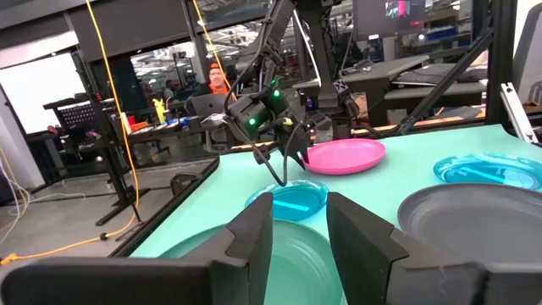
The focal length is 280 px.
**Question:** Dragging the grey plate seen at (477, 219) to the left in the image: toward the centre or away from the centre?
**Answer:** toward the centre

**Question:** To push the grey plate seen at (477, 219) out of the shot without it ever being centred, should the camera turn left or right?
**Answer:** left

